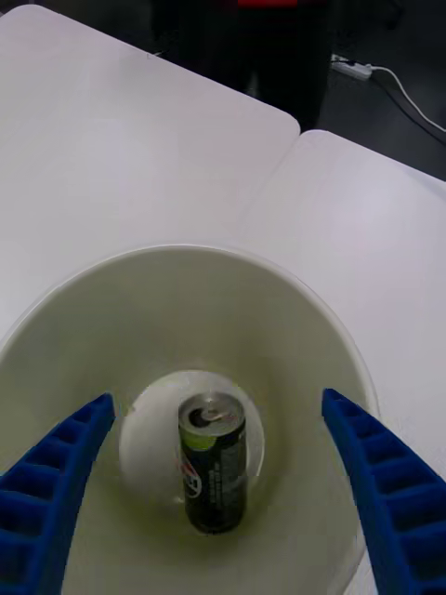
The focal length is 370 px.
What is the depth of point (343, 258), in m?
0.488
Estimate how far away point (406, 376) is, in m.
0.425
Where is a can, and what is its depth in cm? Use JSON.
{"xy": [213, 437], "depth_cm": 27.2}
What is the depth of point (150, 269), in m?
0.236
